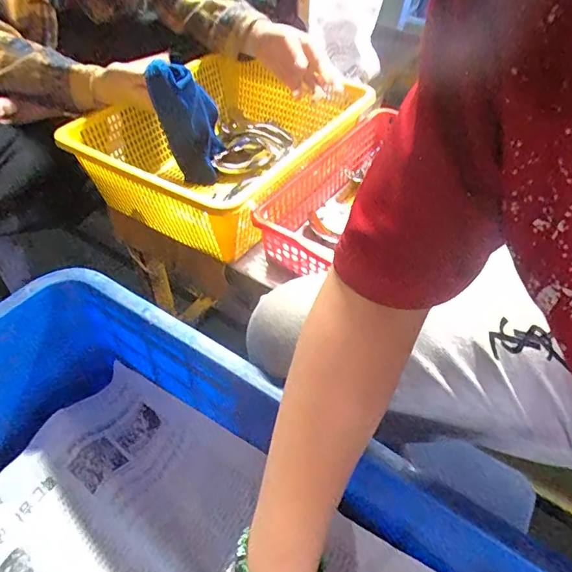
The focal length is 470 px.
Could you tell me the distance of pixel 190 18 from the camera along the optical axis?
76.5 cm

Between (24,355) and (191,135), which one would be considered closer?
(24,355)

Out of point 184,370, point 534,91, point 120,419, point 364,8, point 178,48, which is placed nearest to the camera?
point 534,91

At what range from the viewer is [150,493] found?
0.441 m

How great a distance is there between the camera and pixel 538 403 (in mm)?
383

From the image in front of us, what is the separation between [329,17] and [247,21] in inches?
23.24

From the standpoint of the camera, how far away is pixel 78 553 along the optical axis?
1.386ft

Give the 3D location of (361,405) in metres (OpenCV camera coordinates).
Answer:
(0.046, 0.073, 0.288)

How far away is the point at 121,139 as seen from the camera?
0.717 meters

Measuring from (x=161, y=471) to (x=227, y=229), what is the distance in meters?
0.281

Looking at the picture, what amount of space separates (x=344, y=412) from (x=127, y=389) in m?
0.321

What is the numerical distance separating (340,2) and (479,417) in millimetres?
1215

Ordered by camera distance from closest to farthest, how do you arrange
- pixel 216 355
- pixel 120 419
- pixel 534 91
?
1. pixel 534 91
2. pixel 216 355
3. pixel 120 419

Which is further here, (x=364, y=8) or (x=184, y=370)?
(x=364, y=8)

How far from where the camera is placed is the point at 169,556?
16.27 inches

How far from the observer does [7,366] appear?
440 millimetres

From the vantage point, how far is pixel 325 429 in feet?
0.924

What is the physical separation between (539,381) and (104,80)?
639 mm

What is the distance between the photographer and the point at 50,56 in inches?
25.43

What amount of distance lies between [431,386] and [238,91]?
2.192ft

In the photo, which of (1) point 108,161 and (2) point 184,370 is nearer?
(2) point 184,370

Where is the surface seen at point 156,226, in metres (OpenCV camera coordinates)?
(-0.182, -0.085, 0.664)

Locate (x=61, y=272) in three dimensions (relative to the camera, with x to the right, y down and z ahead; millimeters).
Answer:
(-213, -13, 448)
